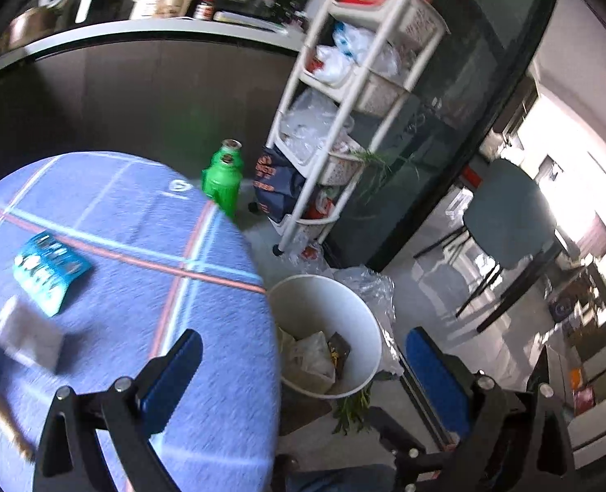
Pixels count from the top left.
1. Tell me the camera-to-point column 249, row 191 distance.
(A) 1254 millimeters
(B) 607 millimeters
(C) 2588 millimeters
(A)
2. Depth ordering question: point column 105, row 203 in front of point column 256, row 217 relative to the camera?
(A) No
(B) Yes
(B)
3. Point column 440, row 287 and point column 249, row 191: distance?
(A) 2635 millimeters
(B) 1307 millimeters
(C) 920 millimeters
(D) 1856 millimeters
(B)
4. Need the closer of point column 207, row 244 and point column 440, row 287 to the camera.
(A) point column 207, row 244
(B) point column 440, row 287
(A)
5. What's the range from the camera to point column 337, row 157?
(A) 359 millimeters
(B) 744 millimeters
(B)
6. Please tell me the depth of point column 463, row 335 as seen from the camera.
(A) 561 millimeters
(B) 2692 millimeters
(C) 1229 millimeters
(C)
